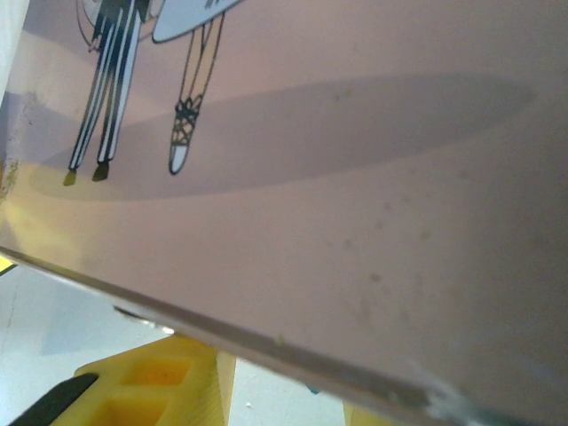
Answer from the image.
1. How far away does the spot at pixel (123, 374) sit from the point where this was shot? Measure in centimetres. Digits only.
6.0
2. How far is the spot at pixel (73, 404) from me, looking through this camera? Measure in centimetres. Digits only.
5.2
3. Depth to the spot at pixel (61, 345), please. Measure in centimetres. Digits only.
25.9
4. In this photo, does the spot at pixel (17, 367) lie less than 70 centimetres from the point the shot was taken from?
Yes
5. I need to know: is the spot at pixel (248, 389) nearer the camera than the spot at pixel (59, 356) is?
Yes
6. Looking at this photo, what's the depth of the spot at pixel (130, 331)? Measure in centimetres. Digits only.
20.1
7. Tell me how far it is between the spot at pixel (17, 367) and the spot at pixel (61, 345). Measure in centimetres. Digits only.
9.6
